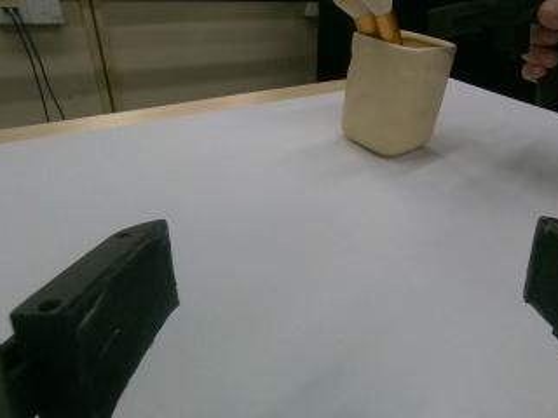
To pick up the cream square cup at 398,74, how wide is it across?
~0.097 metres
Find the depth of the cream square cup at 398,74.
~0.339 metres
